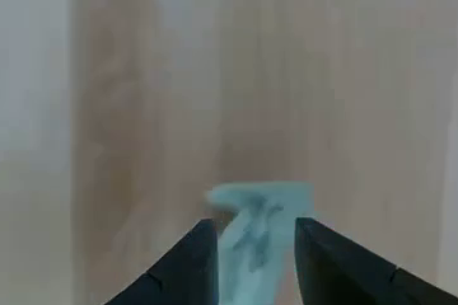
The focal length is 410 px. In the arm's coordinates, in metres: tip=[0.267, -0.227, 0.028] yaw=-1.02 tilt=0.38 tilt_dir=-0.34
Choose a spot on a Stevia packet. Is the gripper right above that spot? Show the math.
Stevia packet: at (253, 243)
Spot straight below the gripper: (224, 210)
Error right in the image: about 0.008 m
Error up in the image: about -0.011 m
Image right, in the arm's axes = (cos(yaw), sin(yaw)) = (cos(-1.02), sin(-1.02)) = (0.523, -0.852)
Image up, in the arm's axes = (-sin(yaw), cos(yaw)) = (0.852, 0.523)
Move = error right * image right + error up * image up = 0.008 * (0.523, -0.852) + (-0.011) * (0.852, 0.523) = (-0.005, -0.013) m
Target = tip + move = (0.267, -0.227) + (-0.005, -0.013) = (0.262, -0.240) m
Distance to move = sqrt((-0.005)^2 + (-0.013)^2) = 0.014 m
Lined up (within 0.02 m)? 0.014 < 0.02, so yes
